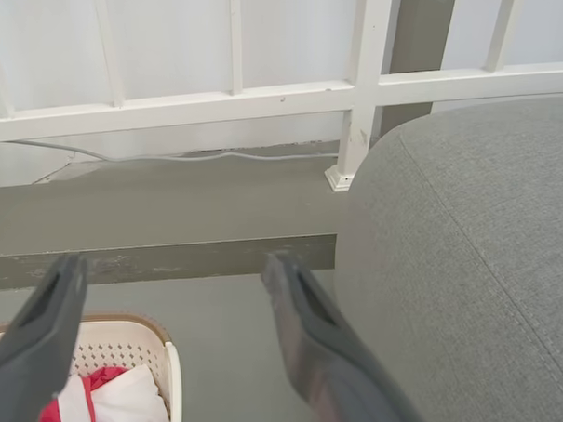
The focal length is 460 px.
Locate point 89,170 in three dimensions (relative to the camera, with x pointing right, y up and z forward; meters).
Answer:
(-0.424, 0.094, 0.965)

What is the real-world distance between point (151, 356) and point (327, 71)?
2.348ft

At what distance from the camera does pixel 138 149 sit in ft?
3.295

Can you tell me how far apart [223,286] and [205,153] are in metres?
0.379

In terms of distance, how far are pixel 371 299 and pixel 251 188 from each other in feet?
1.539

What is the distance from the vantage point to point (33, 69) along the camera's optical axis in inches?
34.80

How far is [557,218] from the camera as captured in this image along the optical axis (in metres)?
0.348

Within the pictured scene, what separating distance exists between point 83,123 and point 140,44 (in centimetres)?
27.8

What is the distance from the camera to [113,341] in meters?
0.524

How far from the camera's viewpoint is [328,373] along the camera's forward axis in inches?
3.12

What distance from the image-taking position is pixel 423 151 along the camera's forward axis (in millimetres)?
459

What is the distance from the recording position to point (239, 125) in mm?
1025

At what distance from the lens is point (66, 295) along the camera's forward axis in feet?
0.270

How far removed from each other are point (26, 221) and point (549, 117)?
2.538 feet

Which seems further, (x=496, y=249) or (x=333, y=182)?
(x=333, y=182)

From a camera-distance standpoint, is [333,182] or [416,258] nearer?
[416,258]

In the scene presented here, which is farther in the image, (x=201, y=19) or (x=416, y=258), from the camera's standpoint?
(x=201, y=19)

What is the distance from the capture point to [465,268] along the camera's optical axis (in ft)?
1.147

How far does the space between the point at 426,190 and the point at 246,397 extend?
34.4cm

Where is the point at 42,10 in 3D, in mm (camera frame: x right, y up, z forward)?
(-465, 404, 832)

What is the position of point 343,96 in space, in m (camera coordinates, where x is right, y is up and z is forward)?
(0.096, 0.186, 0.798)

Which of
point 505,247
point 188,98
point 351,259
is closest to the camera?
point 505,247

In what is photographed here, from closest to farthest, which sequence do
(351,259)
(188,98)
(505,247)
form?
(505,247) < (351,259) < (188,98)
